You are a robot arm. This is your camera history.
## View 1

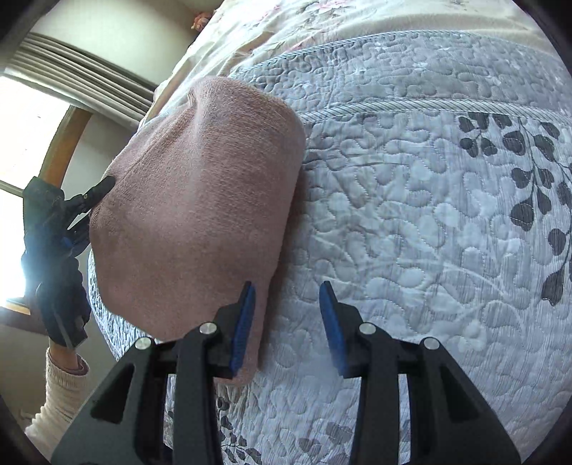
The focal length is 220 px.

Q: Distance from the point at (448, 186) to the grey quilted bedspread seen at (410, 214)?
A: 4.2 cm
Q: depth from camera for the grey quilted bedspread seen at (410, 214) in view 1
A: 15.4 cm
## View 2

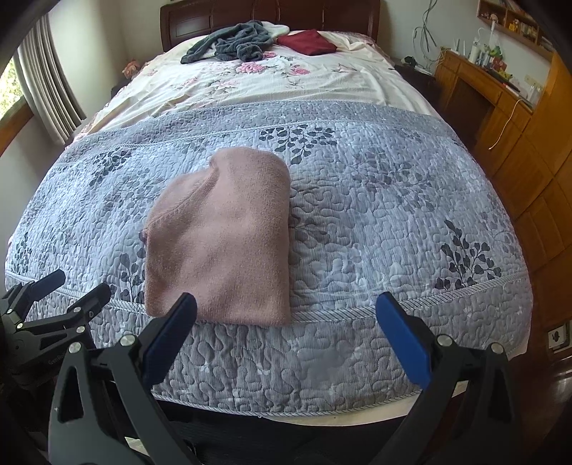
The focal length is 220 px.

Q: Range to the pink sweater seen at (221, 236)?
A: 29.0 cm
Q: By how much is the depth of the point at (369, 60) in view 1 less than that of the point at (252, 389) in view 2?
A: 4.2 cm
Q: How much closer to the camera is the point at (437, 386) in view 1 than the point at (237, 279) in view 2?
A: 23.2 cm
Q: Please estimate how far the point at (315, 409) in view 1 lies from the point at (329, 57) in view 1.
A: 43.5 cm
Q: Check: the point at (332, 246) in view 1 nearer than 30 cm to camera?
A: yes
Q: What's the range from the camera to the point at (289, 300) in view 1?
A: 19.7 cm
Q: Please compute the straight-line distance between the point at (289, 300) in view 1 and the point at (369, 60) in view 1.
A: 31.8 cm
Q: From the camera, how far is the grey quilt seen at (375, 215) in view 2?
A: 37.7 cm
